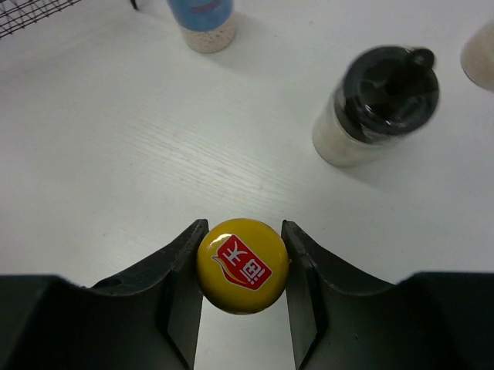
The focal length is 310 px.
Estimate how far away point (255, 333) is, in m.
0.280
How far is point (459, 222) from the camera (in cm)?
28.2
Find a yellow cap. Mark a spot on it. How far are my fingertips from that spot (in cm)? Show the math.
Where the fingertips would meet: at (244, 226), depth ≈ 14.9 cm
Yellow cap: at (242, 257), depth ≈ 9.9 cm
Ahead = object depth - fingertip depth = 9.9 - 14.9 = -5.0 cm
Right of the fingertips ≈ -0.1 cm
Down from the fingertips ≈ 0.3 cm
Straight-line distance = √(ahead² + right² + down²) = √((-5.0)² + (-0.1)² + 0.3²) = 5.0 cm
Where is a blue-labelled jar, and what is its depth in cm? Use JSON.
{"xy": [206, 21], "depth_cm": 26.4}
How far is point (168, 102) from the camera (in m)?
0.312
